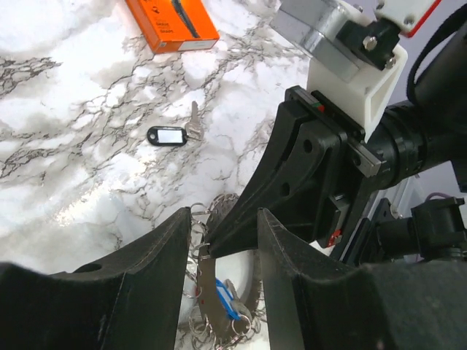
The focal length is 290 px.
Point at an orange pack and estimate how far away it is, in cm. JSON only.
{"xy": [172, 25], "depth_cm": 34.4}
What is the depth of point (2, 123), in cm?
22.8
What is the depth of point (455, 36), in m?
0.155
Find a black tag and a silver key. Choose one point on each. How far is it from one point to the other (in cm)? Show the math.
Black tag: pixel (159, 135), depth ~ 30.8 cm
Silver key: pixel (195, 133), depth ~ 34.2 cm
Offset across the image ~ 3.5 cm
Depth offset = 34.2 - 30.8 = 3.4 cm
Total distance = sqrt(offset across the image**2 + depth offset**2) = sqrt(3.5**2 + 3.4**2) = 4.9 cm
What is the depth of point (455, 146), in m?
0.200
